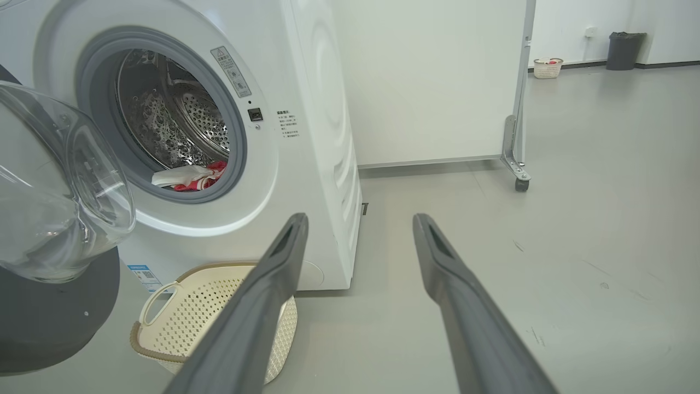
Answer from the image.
[request] Pick the farther one: the dark bin seen at (625,50) or the spot at (402,167).
[reply] Seen from the camera, of the dark bin seen at (625,50) and the spot at (402,167) the further one is the dark bin seen at (625,50).
[request] How far off is the spot at (414,143) from whoever took this picture?
[reply] In camera coordinates, the spot at (414,143) has a depth of 1054 mm.
[request] Which is closer to where the photo was taken from, the spot at (490,141) or the spot at (287,62)?
[reply] The spot at (490,141) and the spot at (287,62) differ in depth, and the closer of them is the spot at (287,62).
[request] How much distance separates the camera from the spot at (490,192)?
[reply] In this image, the depth of the spot at (490,192) is roughly 995 mm.
[request] the depth at the spot at (144,138)?
[reply] The spot at (144,138) is at a depth of 568 mm.
[request] depth of the spot at (192,305)
[reply] The range from the camera to the spot at (192,305) is 617 mm.
